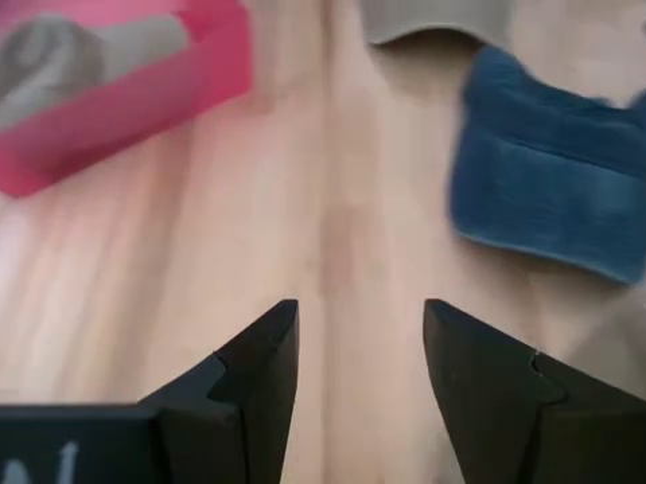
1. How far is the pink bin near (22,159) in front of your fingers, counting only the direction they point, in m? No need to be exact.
0.23 m
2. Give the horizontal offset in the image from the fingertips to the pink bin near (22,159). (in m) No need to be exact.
0.24 m left
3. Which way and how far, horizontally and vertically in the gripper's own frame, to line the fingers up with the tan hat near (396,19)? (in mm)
55 mm right, then 116 mm up
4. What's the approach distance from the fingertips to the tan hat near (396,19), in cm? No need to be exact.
35 cm
